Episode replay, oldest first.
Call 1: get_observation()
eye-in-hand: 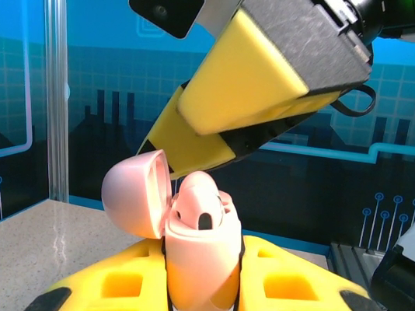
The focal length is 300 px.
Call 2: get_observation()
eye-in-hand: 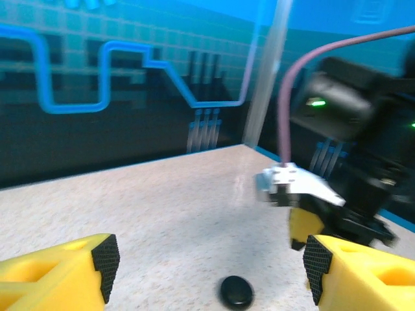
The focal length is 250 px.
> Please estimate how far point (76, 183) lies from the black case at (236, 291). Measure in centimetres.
40.3 cm
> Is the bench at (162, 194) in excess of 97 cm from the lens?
no
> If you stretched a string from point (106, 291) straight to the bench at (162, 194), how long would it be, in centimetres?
48.6 cm
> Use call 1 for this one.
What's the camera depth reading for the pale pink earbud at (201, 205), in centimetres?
7.8 cm
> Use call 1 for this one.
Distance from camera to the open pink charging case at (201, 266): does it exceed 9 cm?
no
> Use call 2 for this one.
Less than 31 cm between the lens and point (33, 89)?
no
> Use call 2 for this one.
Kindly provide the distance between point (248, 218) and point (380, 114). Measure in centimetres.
35.5 cm
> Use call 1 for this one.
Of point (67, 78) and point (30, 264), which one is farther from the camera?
point (67, 78)
